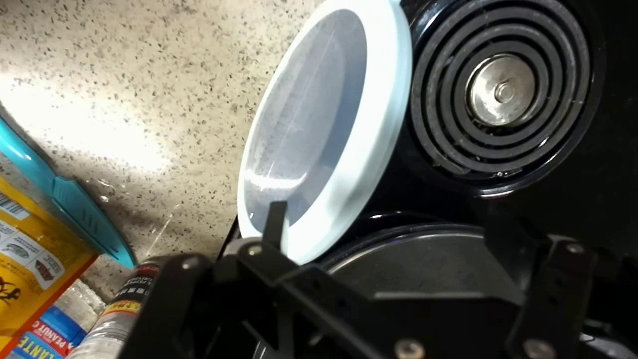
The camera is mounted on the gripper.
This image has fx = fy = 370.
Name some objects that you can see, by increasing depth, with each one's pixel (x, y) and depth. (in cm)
- clear plastic bottle: [110, 331], 26.5 cm
- yellow pouch: [40, 257], 29.3 cm
- black coil stove: [527, 108], 30.0 cm
- blue peanut package: [53, 336], 30.0 cm
- teal spatula: [74, 203], 32.9 cm

